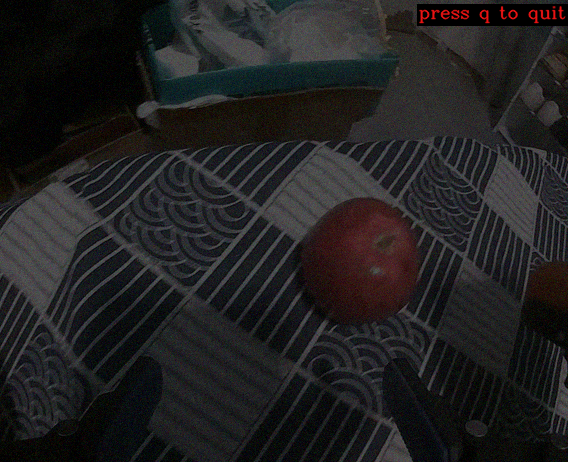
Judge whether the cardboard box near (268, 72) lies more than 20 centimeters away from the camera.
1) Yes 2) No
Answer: 1)
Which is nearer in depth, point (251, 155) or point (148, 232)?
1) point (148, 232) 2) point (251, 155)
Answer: 1)
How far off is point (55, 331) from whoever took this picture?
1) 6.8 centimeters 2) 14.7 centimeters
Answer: 2)
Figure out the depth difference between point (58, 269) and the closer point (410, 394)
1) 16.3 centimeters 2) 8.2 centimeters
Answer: 2)
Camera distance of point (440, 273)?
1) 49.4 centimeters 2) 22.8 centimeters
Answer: 2)
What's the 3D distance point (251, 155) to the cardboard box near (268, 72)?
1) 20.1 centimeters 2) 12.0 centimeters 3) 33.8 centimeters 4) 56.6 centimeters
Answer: 1)
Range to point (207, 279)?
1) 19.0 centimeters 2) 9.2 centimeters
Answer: 1)
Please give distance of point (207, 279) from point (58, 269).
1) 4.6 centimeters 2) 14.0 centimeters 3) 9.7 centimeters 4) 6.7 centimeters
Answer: 3)
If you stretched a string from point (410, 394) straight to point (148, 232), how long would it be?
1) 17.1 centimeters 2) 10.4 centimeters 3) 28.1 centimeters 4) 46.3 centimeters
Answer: 1)
